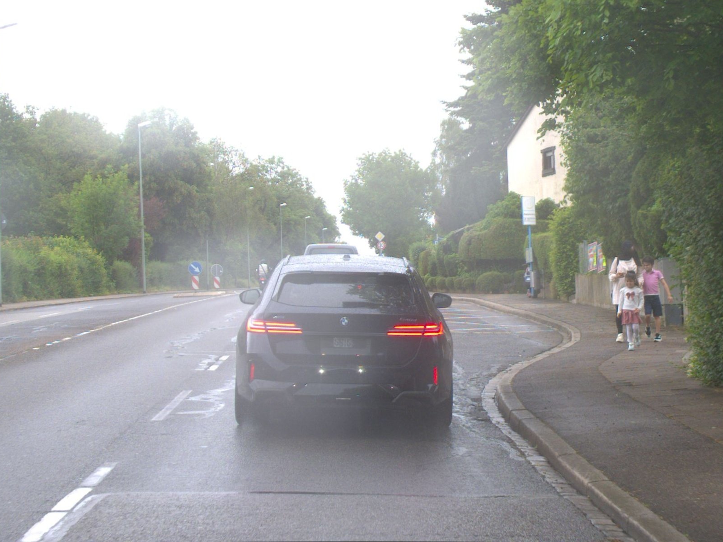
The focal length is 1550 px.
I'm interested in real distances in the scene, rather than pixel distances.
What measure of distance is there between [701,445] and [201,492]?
3823 millimetres

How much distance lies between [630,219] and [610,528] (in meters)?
24.4

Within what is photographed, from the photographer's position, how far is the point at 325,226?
483 inches

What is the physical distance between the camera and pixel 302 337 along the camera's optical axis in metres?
12.3

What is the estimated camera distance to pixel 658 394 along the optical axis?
1530cm

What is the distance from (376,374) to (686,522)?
4229 millimetres

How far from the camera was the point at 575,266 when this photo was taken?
44692 millimetres

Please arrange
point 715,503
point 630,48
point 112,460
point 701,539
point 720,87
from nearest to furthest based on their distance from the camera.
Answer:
1. point 701,539
2. point 715,503
3. point 112,460
4. point 630,48
5. point 720,87

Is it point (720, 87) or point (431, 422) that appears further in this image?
point (720, 87)

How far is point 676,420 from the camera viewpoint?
42.9 ft

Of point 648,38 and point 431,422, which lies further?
point 648,38

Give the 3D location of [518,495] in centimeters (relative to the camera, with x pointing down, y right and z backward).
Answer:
(146, 102, -1015)

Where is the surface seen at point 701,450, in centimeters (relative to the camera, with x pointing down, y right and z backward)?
(131, 249, -1134)

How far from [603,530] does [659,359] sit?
11887 mm

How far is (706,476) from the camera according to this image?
32.9 ft

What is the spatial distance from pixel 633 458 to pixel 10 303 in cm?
5092

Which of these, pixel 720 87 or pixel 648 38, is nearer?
pixel 648 38

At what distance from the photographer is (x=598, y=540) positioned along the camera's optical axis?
8414mm

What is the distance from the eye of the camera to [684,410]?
13907 millimetres

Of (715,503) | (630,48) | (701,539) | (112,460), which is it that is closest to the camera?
(701,539)

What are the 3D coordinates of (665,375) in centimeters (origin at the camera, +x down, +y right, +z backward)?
(116, 343, -1746)

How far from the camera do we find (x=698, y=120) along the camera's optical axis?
16.4 meters

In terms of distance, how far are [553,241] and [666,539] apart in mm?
40846
